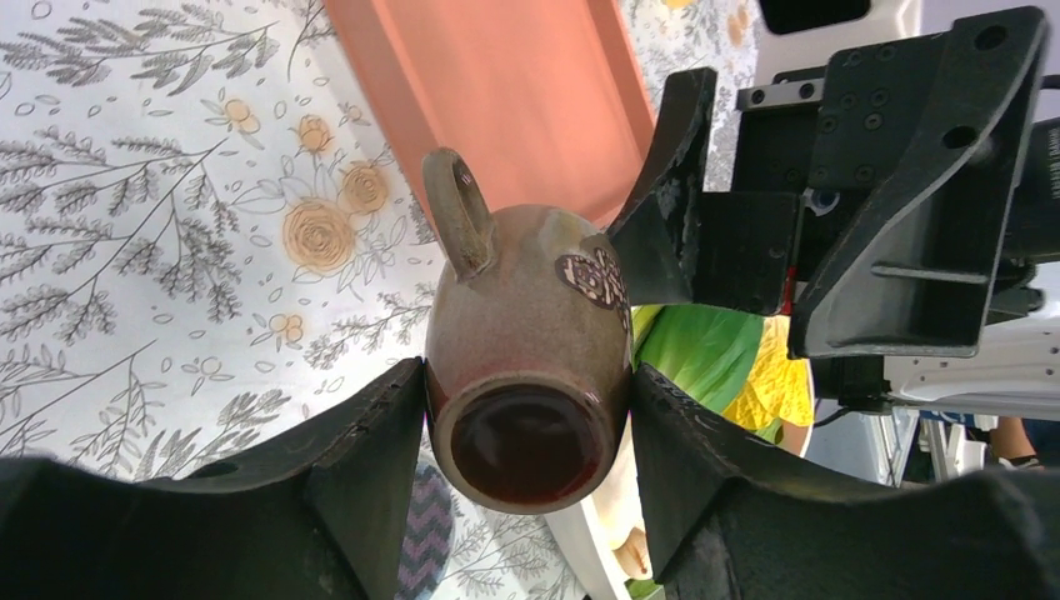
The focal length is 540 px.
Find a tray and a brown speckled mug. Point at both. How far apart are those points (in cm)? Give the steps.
Tray: pixel (498, 80), depth ≈ 36.7 cm
Brown speckled mug: pixel (528, 330), depth ≈ 12.2 cm
Difference across the image ≈ 16.1 cm
Depth difference = 36.7 − 12.2 = 24.5 cm
Distance = √(difference across the image² + depth difference²) = √(16.1² + 24.5²) = 29.3 cm
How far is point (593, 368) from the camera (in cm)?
12.1
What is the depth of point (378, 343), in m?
0.31
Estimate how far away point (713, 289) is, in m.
0.23
